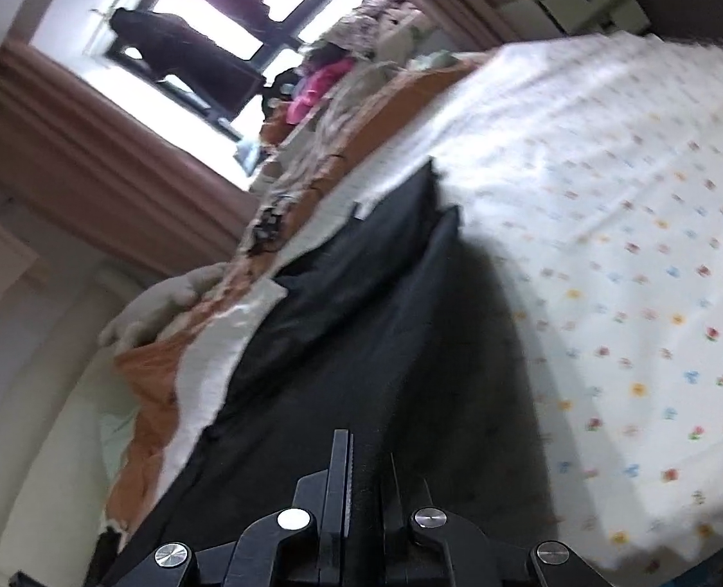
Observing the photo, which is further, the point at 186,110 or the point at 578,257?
the point at 186,110

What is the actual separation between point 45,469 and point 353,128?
1.60 meters

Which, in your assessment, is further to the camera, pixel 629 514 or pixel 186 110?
pixel 186 110

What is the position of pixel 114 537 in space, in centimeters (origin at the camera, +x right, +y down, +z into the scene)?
(-66.5, 62.9, 75.9)

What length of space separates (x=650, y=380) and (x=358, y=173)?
80.3 centimetres

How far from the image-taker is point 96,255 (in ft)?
6.38

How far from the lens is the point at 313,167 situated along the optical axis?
1.08m

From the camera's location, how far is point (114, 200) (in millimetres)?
1738

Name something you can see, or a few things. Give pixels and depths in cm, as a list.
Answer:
- flowered bedsheet (673, 232): 18.6 cm

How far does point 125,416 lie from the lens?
4.445 feet

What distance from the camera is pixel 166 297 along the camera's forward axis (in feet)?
4.78

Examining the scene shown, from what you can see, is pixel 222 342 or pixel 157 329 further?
pixel 157 329

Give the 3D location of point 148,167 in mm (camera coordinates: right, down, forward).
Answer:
(-1011, -635, 1657)

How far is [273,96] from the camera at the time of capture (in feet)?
7.16

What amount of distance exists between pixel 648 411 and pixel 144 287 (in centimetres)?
235.0

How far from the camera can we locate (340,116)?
1219 millimetres

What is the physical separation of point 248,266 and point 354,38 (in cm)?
121.6

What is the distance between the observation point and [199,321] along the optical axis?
1191 mm
